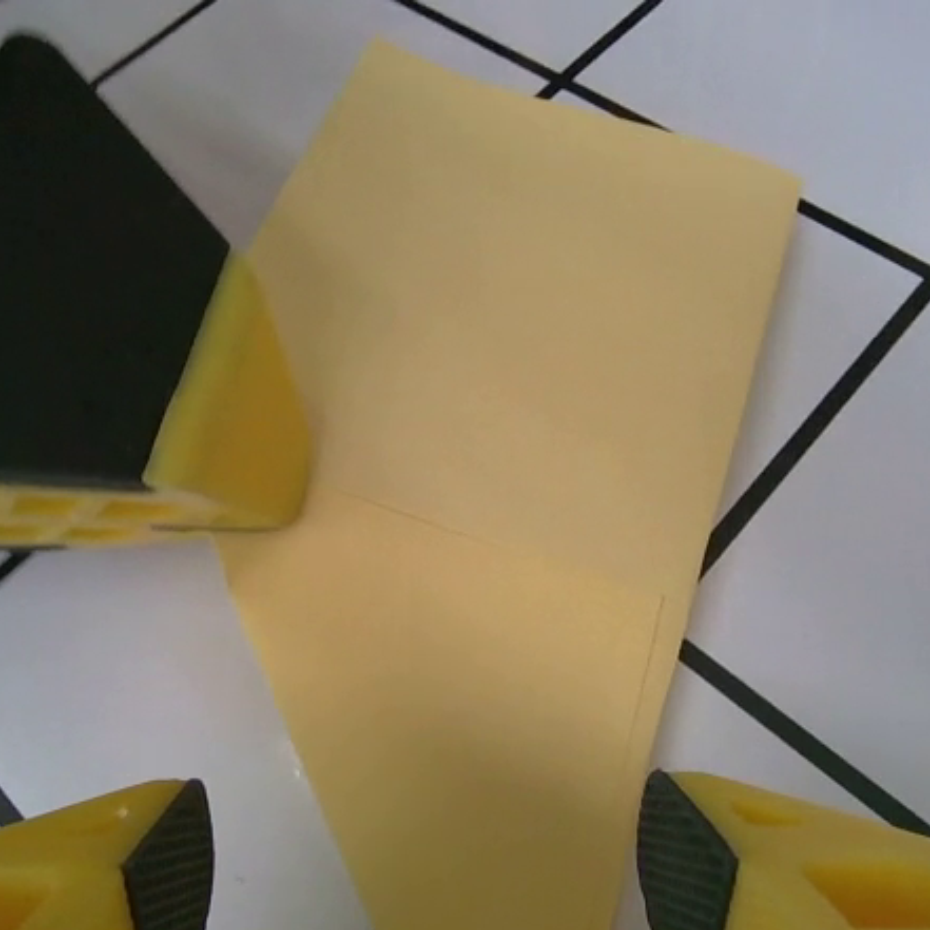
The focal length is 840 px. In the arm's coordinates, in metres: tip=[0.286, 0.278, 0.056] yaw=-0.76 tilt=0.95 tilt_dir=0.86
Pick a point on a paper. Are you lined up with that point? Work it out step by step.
Paper: at (519, 289)
Going straight down, the gripper lands at: (446, 862)
Offset right in the image ~ 0.020 m
Offset up in the image ~ 0.111 m
Image right, in the arm's axes = (cos(yaw), sin(yaw)) = (cos(-0.76), sin(-0.76)) = (0.725, -0.689)
Image up, in the arm's axes = (-sin(yaw), cos(yaw)) = (0.689, 0.725)
Move = offset right * image right + offset up * image up = 0.020 * (0.725, -0.689) + 0.111 * (0.689, 0.725) = (0.091, 0.067) m
New position = tip + move = (0.286, 0.278) + (0.091, 0.067) = (0.377, 0.345) m
Distance to move = sqrt(0.091**2 + 0.067**2) = 0.113 m
Lined up (within 0.02 m)? 0.113 >= 0.02, so no
